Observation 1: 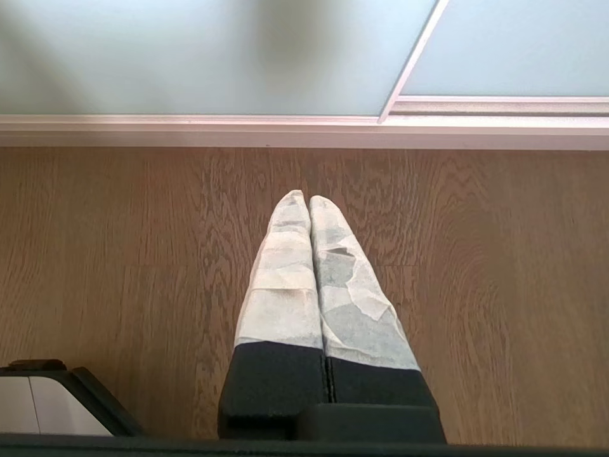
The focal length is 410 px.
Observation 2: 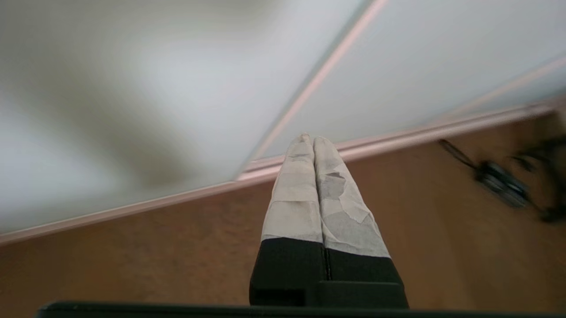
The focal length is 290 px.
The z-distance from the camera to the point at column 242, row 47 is 0.261 meters.
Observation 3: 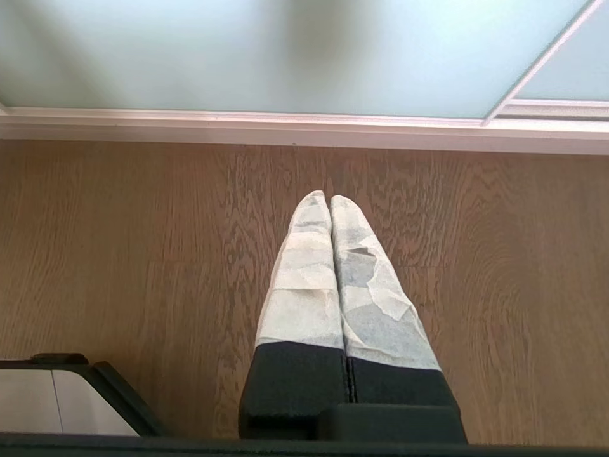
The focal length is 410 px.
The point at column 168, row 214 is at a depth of 0.741 meters.
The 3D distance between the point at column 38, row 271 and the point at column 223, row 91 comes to 0.456 meters.
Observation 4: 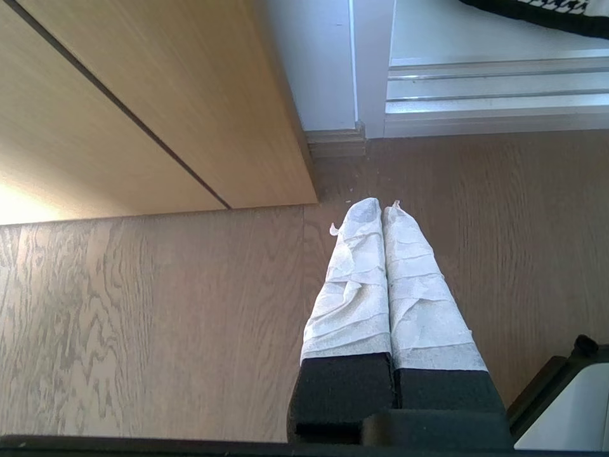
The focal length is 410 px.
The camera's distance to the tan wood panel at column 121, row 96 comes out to 0.410 meters.
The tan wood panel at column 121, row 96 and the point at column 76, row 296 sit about 0.489 meters from each other.
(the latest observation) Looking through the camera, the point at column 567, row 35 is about 0.701 meters away.
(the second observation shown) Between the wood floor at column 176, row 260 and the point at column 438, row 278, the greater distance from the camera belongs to the point at column 438, row 278.
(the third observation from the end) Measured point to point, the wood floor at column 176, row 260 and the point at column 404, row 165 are 0.918 meters apart.
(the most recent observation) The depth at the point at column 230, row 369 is 0.702 meters.
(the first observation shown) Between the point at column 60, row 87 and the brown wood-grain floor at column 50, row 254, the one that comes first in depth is the point at column 60, row 87.
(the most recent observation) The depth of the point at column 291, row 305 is 0.722 meters.
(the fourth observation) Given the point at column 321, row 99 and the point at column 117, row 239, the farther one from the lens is the point at column 117, row 239.
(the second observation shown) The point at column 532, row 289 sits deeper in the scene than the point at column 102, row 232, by 0.368 meters.
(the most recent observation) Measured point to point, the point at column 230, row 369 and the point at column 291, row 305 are 0.146 meters apart.
